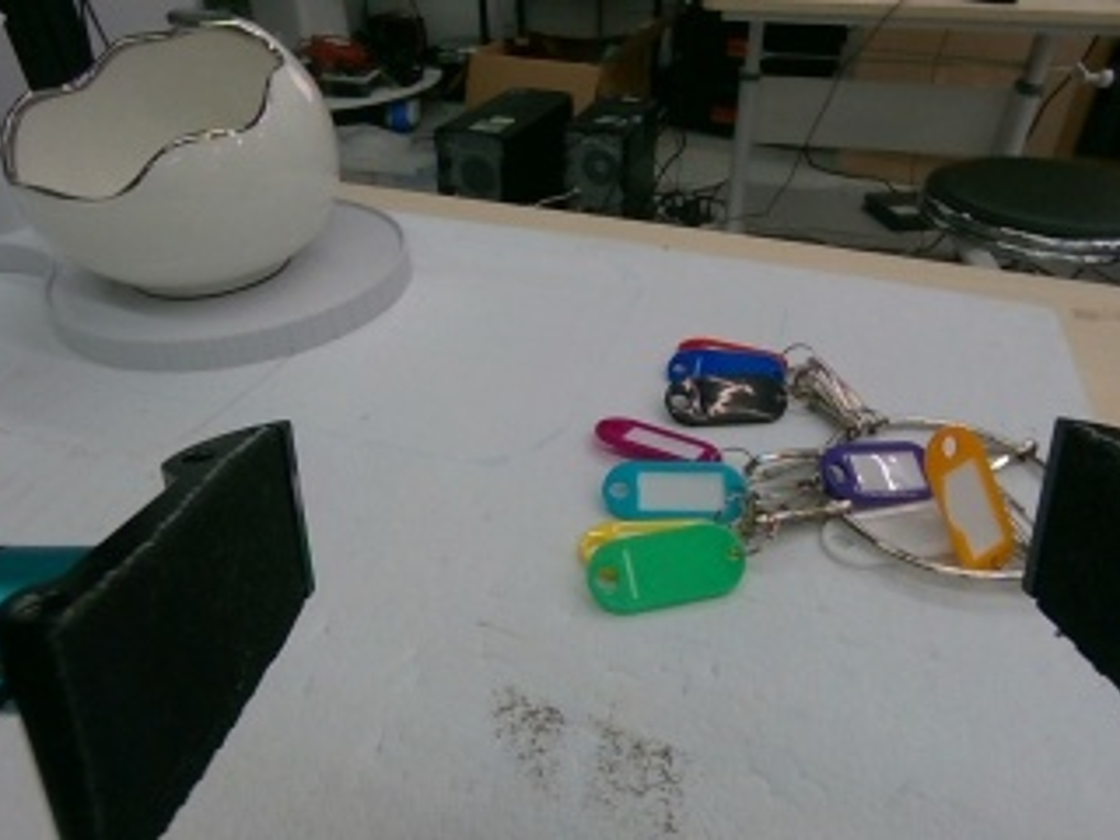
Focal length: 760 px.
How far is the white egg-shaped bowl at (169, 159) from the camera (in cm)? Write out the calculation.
Physical size ≈ 12.6 cm
Edge pixels: (25, 216), (327, 115)
Apparent size = √((327 − 25)² + (216 − 115)²) = 318 px
Depth = focal length × physical size / apparent size = 760 × 12.6 / 318 = 30.1 cm
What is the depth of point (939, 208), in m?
0.977
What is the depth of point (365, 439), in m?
0.281
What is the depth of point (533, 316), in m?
0.357
